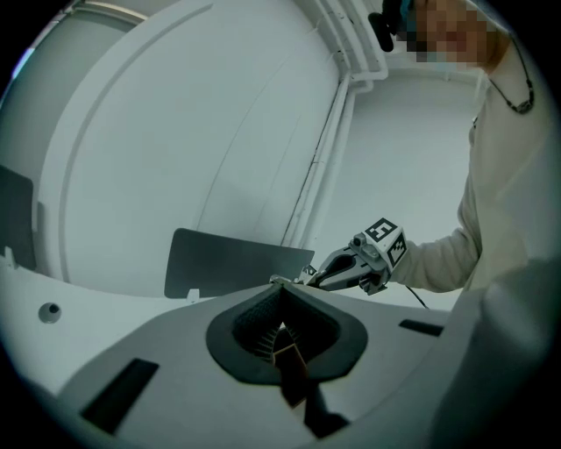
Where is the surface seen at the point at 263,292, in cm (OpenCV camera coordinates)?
(-1.2, 5.0, 8.7)

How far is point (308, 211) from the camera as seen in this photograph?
0.770 metres

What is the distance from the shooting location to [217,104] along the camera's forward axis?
358mm

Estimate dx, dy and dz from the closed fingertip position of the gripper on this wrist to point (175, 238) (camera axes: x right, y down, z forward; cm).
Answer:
(-28.7, -0.9, 18.9)

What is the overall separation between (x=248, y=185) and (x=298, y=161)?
366mm

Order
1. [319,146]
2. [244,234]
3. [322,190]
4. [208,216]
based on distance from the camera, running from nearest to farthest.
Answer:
[208,216] < [244,234] < [319,146] < [322,190]

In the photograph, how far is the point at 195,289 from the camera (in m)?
0.366

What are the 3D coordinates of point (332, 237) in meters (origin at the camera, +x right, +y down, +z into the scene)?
(0.419, 0.126, 1.022)

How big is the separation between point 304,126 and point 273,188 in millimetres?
449

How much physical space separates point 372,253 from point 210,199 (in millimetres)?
514

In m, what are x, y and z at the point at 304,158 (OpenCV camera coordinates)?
(0.150, -0.396, 0.774)

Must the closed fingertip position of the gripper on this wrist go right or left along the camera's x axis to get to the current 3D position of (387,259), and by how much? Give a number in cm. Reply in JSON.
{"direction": "right", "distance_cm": 18.2}

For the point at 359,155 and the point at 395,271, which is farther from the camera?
the point at 359,155

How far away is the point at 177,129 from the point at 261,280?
0.679m

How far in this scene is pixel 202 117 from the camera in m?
0.343

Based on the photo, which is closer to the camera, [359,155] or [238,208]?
[238,208]

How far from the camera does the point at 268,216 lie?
687 millimetres

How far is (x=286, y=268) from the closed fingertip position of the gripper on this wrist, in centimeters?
63.5

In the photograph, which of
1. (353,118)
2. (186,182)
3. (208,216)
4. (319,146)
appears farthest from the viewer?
(353,118)

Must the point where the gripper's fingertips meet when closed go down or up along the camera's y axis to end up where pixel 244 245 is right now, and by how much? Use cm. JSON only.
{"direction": "down", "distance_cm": 3.6}

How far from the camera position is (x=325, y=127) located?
0.836 meters

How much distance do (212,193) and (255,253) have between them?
0.286 meters

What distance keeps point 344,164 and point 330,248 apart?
30.14 inches

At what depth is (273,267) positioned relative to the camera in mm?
625

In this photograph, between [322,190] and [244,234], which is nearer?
[244,234]

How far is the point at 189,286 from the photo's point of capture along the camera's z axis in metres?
0.353

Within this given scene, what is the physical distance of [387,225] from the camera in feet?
0.717
